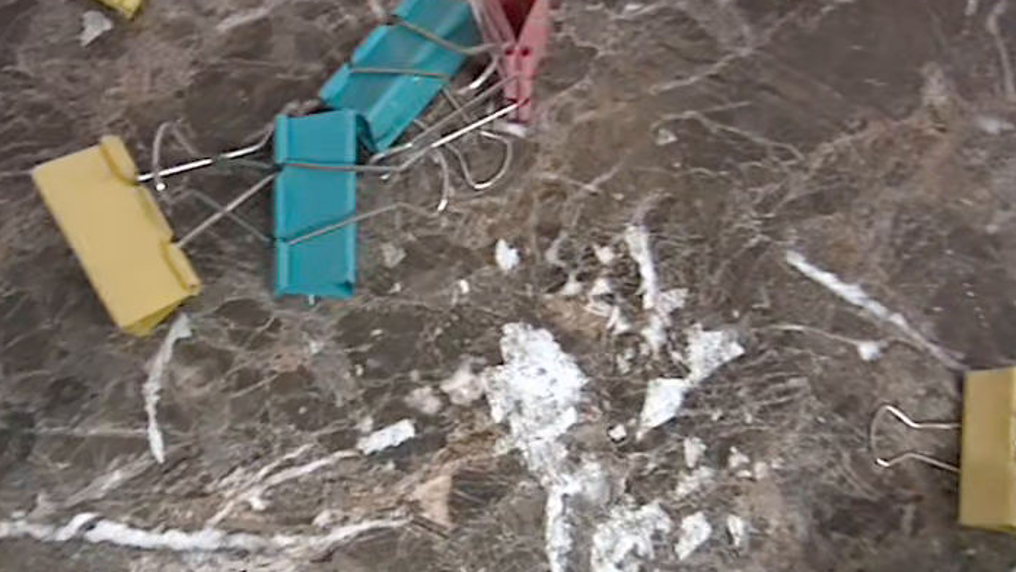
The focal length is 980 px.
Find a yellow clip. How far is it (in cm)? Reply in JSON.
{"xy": [94, 196], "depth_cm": 28.2}
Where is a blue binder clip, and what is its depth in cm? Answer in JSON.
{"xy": [318, 142], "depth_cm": 30.1}
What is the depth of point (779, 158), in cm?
34.6
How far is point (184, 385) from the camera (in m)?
0.297
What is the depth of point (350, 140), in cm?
29.8
